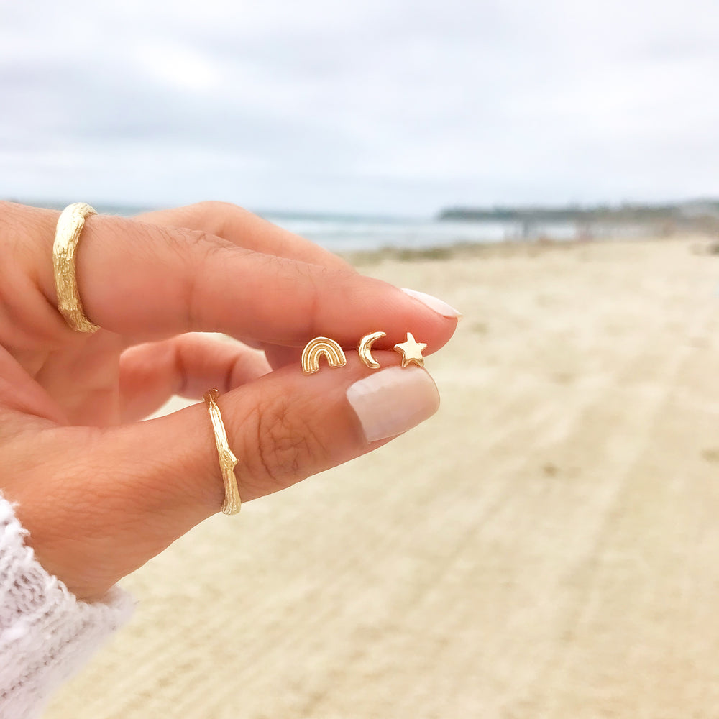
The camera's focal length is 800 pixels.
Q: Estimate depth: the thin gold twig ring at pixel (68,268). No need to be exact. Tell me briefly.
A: 13 centimetres or so.
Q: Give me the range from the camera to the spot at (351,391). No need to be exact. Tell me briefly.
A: It's roughly 12 centimetres from the lens.
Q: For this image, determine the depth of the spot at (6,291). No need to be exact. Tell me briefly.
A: Roughly 13 centimetres from the viewpoint.
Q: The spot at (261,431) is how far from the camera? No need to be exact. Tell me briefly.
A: I'd say 12 centimetres.
